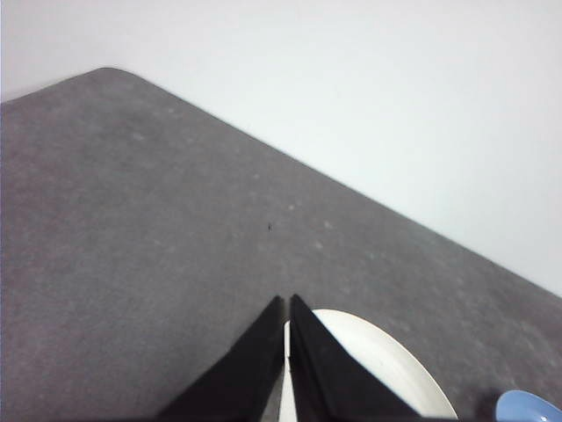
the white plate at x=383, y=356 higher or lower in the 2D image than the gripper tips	lower
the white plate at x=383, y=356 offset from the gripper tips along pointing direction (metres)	0.229
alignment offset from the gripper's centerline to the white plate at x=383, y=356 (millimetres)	98 right, then 213 down
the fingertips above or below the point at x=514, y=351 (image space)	above
